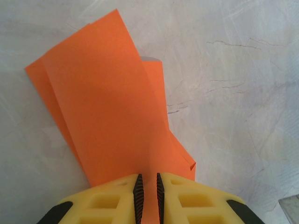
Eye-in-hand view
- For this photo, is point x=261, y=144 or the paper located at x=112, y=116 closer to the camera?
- The paper located at x=112, y=116.
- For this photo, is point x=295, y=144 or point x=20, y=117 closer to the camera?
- Point x=20, y=117.
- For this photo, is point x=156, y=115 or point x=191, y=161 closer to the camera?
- Point x=156, y=115.
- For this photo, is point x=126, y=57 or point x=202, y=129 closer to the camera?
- Point x=126, y=57.
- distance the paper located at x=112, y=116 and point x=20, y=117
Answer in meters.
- Approx. 0.034 m.
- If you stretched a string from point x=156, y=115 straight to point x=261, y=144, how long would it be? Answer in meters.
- Approx. 0.129 m.
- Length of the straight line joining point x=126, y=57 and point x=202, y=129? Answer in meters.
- Approx. 0.069 m.
